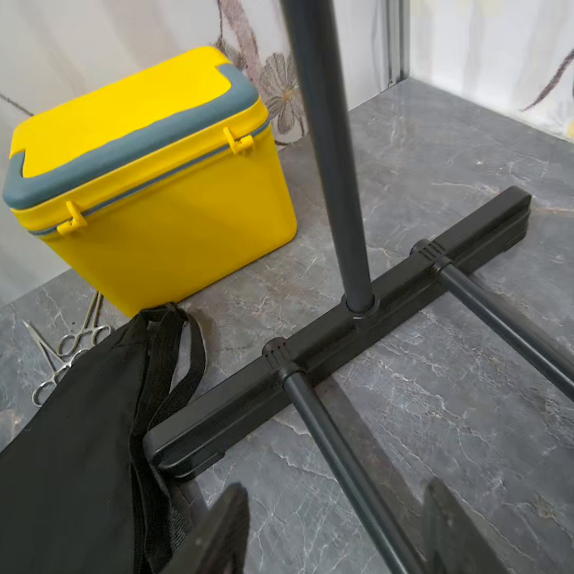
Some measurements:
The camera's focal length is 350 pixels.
Operator: Suppose a half-photo thumbnail must exclude the part of the dark bag at (70, 522). Which half, right or left, should it show?
[A] right
[B] left
Robot: A
Operator: If the wrist turned the camera toward the dark bag at (70, 522), would it be turning left or right?
[A] left
[B] right
Robot: A
